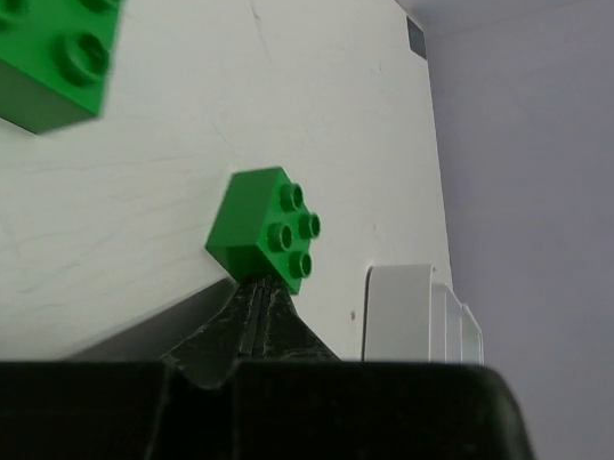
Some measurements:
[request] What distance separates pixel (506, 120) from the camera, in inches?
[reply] 23.8
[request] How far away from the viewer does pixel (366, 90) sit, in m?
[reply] 0.310
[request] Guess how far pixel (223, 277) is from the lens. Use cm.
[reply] 14.4
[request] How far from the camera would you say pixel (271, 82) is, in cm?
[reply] 18.4
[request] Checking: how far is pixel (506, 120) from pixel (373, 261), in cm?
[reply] 41.2
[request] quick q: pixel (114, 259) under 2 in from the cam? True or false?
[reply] false
